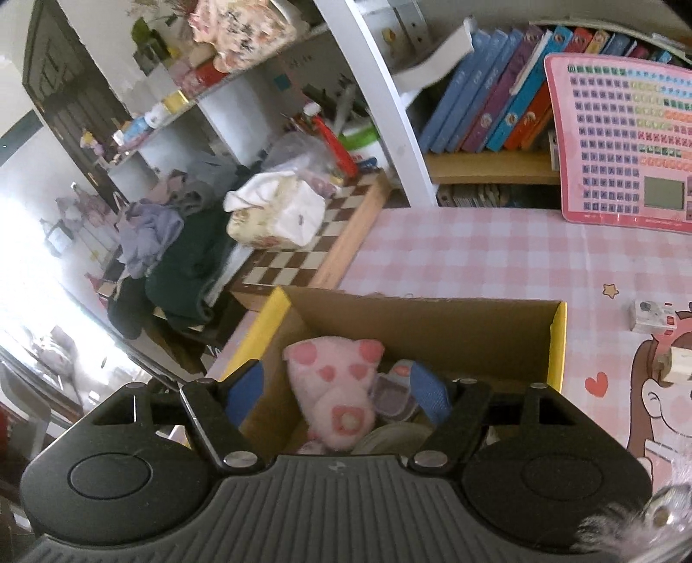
closer one (the spot at pixel [273, 411], the spot at pixel [482, 194]):
The spot at pixel [273, 411].
farthest of the spot at pixel [271, 265] and the spot at pixel [127, 132]:
The spot at pixel [127, 132].
the spot at pixel [273, 411] to the spot at pixel [271, 265] straight line:
23.3 centimeters.
camera-to-spot at pixel [429, 176] distance:
46.5 centimeters.
closer to viewer the spot at pixel [320, 172] vs the spot at pixel [98, 82]:
The spot at pixel [320, 172].
the spot at pixel [98, 82] ↔ the spot at pixel [320, 172] distance:
142.1 centimeters.
the spot at pixel [429, 176]–the spot at pixel [127, 132] distance:
93.4 centimeters.
